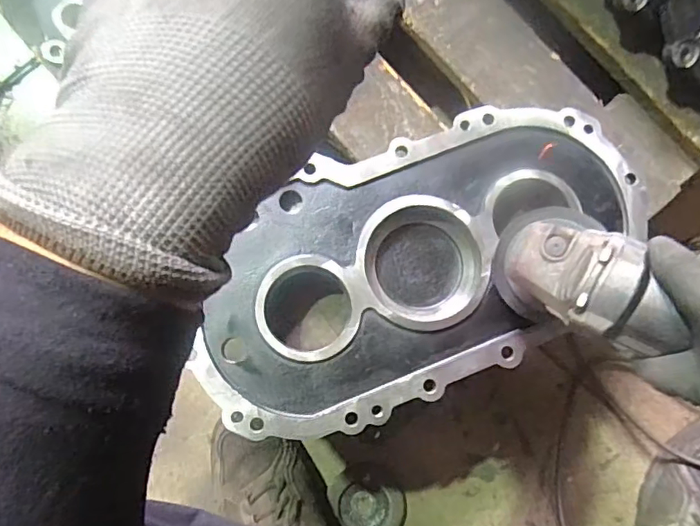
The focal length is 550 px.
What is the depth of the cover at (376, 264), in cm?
48.2
